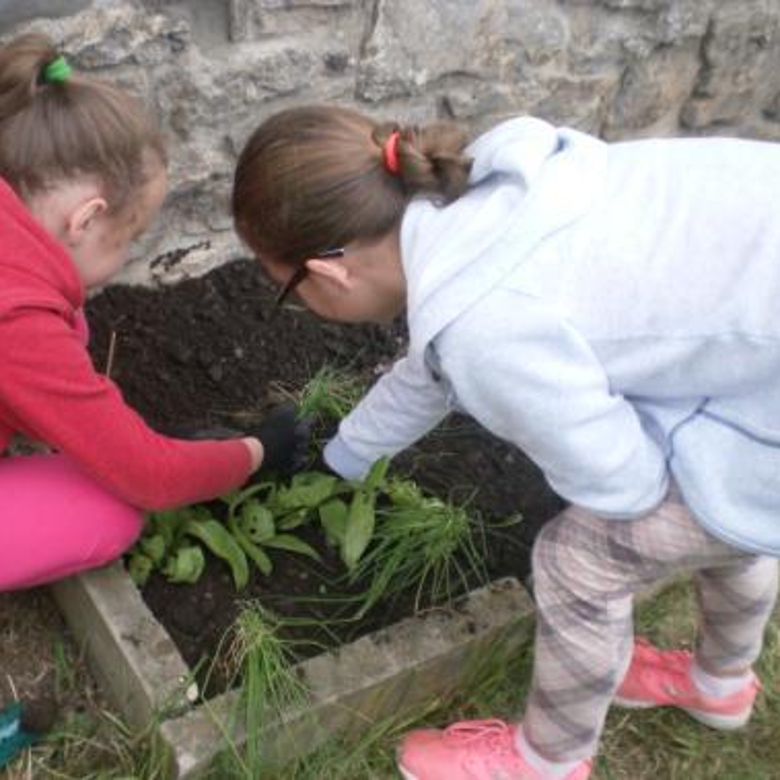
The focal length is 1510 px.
How distant is the eyeglasses seen at column 303, row 274 from the pink sneaker seen at column 680, row 688? It's about 0.83 m.
The pink sneaker seen at column 680, row 688 — how wide is it in reality? Probably around 0.08 m.
Depth of the pink sneaker seen at column 680, row 688 from the viewer? Around 2.15 m.
